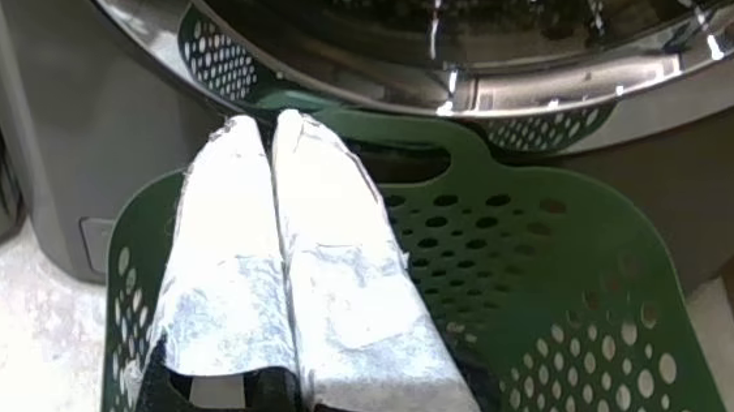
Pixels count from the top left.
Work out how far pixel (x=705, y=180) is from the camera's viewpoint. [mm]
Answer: It's roughly 711 mm from the lens.
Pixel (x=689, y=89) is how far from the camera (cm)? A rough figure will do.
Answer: Close to 59 cm.
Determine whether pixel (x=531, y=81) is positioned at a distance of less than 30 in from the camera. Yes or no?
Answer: Yes
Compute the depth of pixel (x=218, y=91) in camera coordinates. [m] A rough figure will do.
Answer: It's about 0.56 m away.
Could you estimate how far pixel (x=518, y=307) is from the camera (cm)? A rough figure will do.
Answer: Pixel (x=518, y=307) sits about 76 cm away.
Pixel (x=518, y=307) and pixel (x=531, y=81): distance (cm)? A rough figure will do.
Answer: The distance is about 25 cm.
